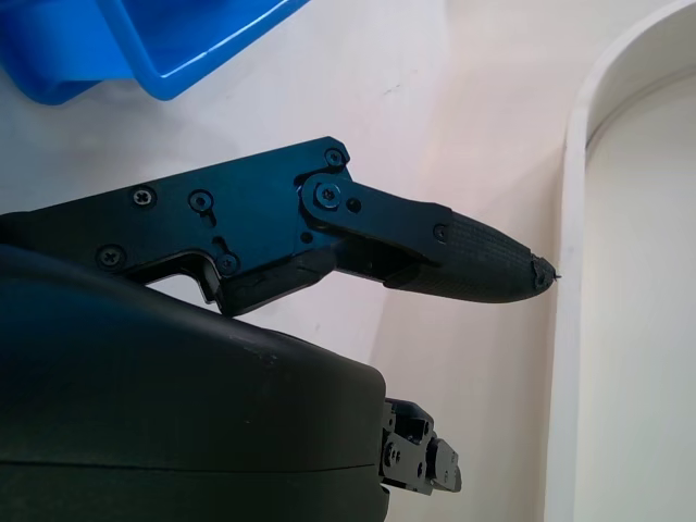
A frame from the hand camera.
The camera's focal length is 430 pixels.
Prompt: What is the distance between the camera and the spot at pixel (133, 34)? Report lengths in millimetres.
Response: Approximately 139 millimetres.

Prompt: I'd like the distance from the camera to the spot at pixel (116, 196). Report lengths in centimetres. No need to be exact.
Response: Maybe 7 centimetres.

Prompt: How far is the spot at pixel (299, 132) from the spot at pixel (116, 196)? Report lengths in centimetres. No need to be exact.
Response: The distance is about 27 centimetres.

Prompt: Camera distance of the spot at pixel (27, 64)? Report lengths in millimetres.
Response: Maybe 169 millimetres.

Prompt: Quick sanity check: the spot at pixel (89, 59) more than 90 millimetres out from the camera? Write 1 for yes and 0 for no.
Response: 1

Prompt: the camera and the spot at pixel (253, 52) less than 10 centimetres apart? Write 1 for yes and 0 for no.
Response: 0

